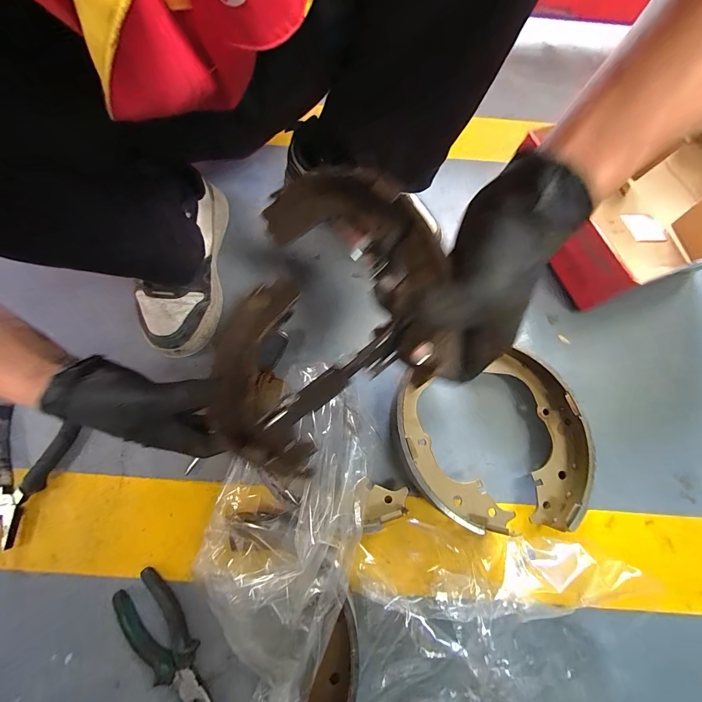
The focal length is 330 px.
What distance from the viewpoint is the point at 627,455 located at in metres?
0.442

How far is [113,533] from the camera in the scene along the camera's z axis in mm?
385

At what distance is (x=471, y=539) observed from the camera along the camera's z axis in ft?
1.255

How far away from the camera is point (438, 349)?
208mm

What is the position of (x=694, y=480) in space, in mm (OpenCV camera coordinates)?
(460, 173, 438)

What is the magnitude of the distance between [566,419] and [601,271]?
0.663 ft

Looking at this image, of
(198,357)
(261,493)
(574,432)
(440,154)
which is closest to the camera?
(440,154)

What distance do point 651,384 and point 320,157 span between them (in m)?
0.569

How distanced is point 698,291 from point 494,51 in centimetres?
54.3

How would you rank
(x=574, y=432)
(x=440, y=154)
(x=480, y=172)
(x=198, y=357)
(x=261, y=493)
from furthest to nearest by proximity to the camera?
(x=480, y=172)
(x=198, y=357)
(x=574, y=432)
(x=261, y=493)
(x=440, y=154)

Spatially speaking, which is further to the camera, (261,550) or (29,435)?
(29,435)

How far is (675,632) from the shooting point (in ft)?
1.265

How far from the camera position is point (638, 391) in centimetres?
47.1

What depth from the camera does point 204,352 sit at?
501mm

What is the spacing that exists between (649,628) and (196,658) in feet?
1.698

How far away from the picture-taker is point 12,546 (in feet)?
1.251

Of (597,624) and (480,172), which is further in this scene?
(480,172)

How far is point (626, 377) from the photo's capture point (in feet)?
1.566

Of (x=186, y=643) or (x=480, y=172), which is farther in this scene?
(x=480, y=172)

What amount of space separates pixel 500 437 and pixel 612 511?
165 millimetres

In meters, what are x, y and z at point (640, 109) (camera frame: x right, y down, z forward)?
(0.146, -0.122, 0.165)

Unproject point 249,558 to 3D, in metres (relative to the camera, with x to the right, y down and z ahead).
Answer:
(-0.105, 0.214, 0.336)

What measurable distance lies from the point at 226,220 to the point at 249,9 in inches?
15.57
